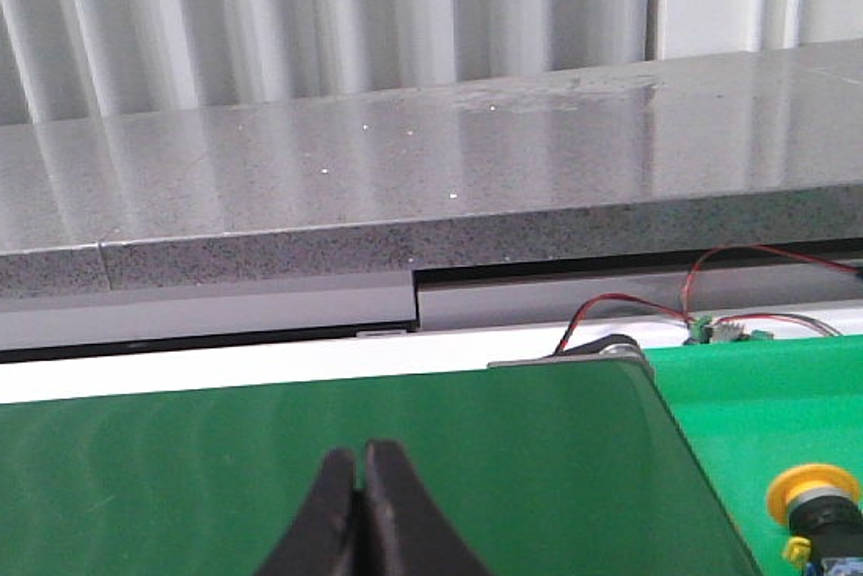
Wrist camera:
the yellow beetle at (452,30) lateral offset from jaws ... not in frame
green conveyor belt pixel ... (251,468)
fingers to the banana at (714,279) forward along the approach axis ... banana not found
